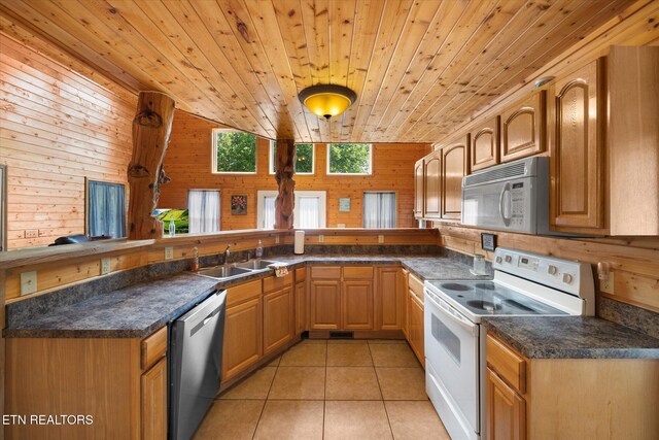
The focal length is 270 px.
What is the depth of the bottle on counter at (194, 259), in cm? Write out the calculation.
Opposite edges: (194, 247), (194, 271)
Physical size: about 21.7 cm
Size in pixels = 271 - 247 = 24 px
Depth = focal length * physical size / size in pixels = 270 * 21.7 / 24 = 244.1 cm
